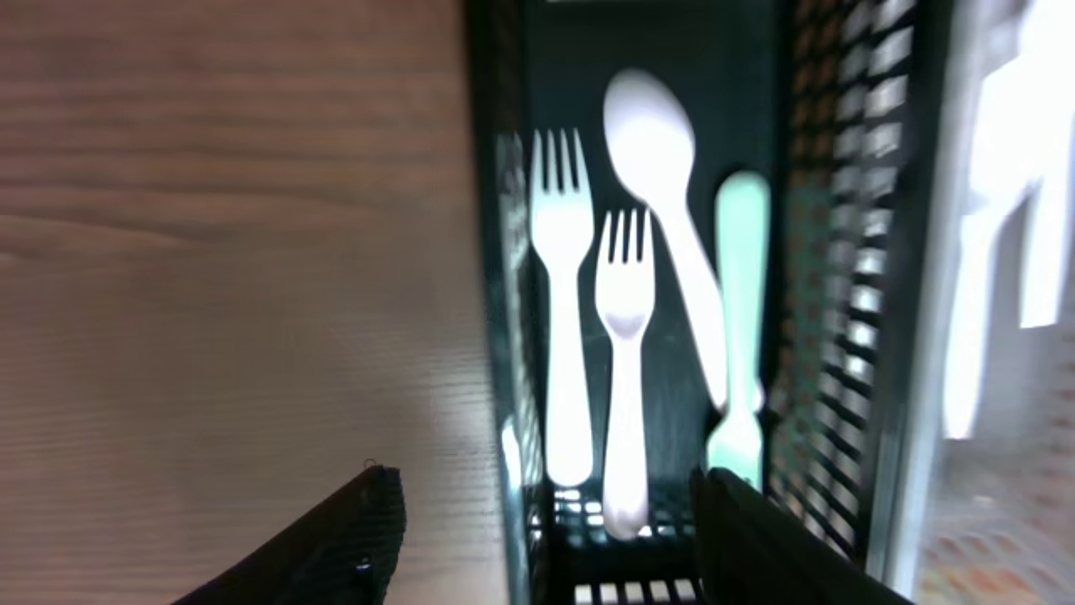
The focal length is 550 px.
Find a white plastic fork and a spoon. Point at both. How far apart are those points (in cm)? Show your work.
White plastic fork: pixel (561, 204), depth ≈ 22.2 cm
Spoon: pixel (647, 125), depth ≈ 21.4 cm
Gap across the image ≈ 4.5 cm
Depth gap = 22.2 - 21.4 = 0.8 cm
Straight-line distance = √(gap across the image² + depth gap²) = √(4.5² + 0.8²) = 4.6 cm
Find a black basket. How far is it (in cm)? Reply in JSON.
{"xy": [778, 68], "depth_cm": 20.9}
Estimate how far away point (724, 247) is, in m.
0.227
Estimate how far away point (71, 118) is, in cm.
21.7
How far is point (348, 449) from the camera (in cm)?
25.9
